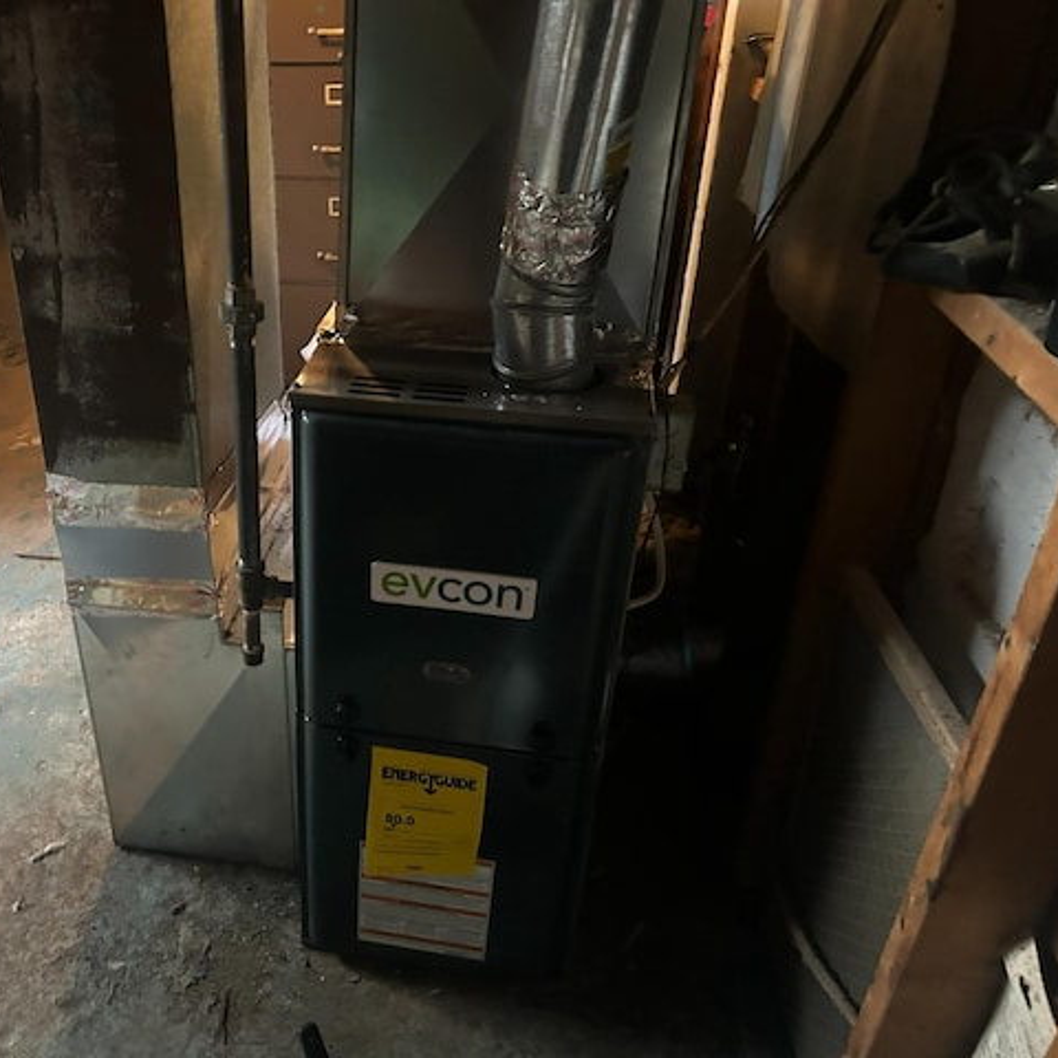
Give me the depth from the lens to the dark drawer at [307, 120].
342 cm
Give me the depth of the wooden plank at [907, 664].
164 cm
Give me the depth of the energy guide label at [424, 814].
185 cm
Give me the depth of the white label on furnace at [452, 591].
166 cm
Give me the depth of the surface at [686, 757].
245 cm
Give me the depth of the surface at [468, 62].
163 cm
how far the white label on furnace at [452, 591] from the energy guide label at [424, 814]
35 cm
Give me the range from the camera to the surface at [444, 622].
169 cm
